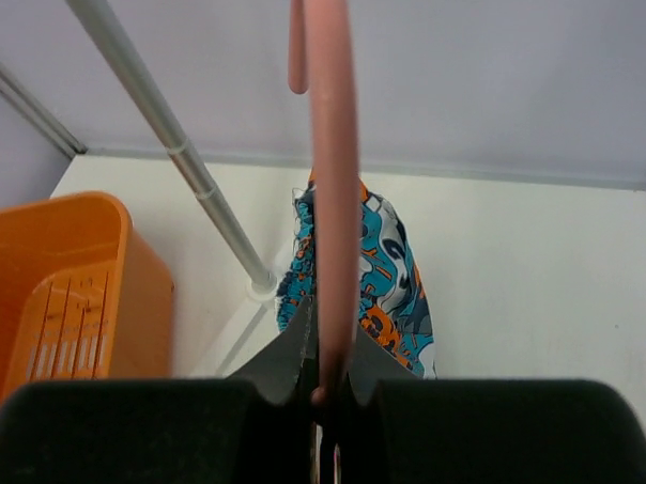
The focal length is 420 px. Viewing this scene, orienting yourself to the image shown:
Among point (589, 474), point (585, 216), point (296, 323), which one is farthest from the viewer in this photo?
point (585, 216)

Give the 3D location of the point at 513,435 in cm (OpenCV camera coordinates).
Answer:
(1.4, 1.5, 3.1)

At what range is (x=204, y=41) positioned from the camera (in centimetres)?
56.7

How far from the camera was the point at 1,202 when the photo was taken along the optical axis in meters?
0.749

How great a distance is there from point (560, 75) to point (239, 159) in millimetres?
512

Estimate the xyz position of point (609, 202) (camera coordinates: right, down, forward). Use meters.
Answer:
(0.412, -0.057, 0.592)

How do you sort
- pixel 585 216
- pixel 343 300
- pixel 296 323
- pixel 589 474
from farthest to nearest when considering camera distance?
pixel 585 216, pixel 296 323, pixel 343 300, pixel 589 474

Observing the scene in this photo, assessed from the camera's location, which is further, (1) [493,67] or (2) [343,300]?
(1) [493,67]

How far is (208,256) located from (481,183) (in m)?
0.442

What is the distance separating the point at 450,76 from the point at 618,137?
0.809 feet

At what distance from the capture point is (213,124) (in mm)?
715

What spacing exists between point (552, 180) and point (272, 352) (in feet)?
2.161

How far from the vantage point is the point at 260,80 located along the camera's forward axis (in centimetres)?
60.6

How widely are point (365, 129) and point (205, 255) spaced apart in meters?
0.317

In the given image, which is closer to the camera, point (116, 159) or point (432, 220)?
point (432, 220)

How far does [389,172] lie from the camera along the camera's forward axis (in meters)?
0.686

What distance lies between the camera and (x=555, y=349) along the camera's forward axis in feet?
1.650

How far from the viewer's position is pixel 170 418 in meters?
0.032

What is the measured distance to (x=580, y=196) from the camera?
1.984 ft

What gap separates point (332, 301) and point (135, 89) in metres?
0.264

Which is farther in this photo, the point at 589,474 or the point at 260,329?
the point at 260,329

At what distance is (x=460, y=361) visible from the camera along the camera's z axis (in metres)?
0.516

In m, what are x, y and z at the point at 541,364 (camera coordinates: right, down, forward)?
(0.266, 0.149, 0.497)
